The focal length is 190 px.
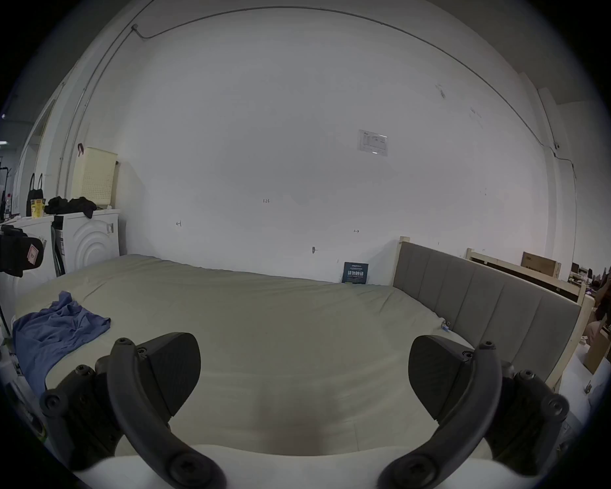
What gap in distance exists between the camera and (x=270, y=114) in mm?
1049

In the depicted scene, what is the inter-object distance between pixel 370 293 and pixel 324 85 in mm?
1393

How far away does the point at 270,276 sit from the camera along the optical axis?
1.11 m

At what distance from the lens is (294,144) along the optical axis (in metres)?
1.08

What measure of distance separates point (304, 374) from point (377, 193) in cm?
105.0

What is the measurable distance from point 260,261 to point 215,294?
466mm

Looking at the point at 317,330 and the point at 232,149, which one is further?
the point at 232,149

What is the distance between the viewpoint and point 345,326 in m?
0.65

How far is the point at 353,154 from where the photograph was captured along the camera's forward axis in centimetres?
106.1

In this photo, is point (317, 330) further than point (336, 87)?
No

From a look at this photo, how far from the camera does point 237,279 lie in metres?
1.00

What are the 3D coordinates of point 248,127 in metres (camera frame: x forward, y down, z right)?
(1.073, -0.791, -0.381)

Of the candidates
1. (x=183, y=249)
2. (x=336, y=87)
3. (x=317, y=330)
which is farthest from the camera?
(x=183, y=249)

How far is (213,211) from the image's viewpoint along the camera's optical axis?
46.45 inches

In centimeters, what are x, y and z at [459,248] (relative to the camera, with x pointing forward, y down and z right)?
(108.9, 2.6, 115.3)

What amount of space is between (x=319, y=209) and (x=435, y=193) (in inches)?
31.93

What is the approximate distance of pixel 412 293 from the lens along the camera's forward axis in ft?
3.49
